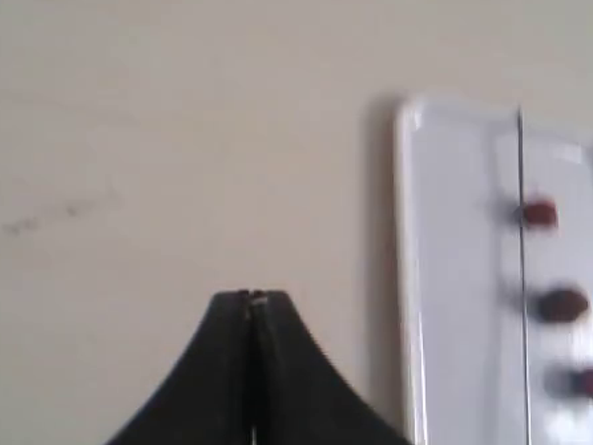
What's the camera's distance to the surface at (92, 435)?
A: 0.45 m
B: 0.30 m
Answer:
B: 0.30 m
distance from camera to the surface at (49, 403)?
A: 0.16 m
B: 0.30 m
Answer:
B: 0.30 m
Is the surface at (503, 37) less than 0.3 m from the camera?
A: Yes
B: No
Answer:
B: No
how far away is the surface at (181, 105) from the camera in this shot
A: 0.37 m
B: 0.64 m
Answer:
A: 0.37 m
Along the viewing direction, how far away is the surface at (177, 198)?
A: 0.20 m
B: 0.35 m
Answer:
B: 0.35 m
